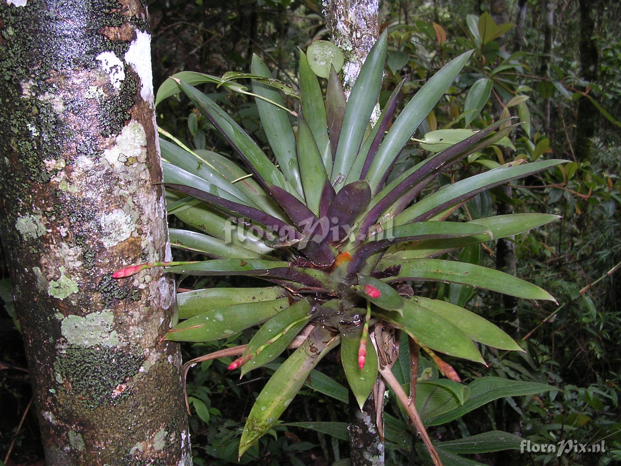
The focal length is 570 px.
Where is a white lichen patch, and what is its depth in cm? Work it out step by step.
Location: (142, 63)
Endpoints: (136, 30), (151, 106)
Apparent size = √((151 − 136)² + (106 − 30)²) = 77 px
Real size ≈ 9.2 cm
Distance = focal length × real size ÷ apparent size = 570 × 9.2 ÷ 77 = 68.1 cm
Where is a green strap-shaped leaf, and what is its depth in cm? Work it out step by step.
Location: (464, 276)
Endpoints: (379, 263), (553, 298)
Apparent size = √((553 − 379)² + (298 − 263)²) = 177 px
Real size ≈ 23.6 cm
Distance = focal length × real size ÷ apparent size = 570 × 23.6 ÷ 177 = 76.0 cm
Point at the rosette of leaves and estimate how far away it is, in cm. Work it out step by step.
Location: (332, 231)
Endpoints: (115, 275), (552, 219)
Apparent size = √((552 − 115)² + (275 − 219)²) = 441 px
Real size ≈ 62.6 cm
Distance = focal length × real size ÷ apparent size = 570 × 62.6 ÷ 441 = 80.9 cm
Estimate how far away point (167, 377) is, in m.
0.72
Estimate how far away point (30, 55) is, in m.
0.62
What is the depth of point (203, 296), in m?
0.81
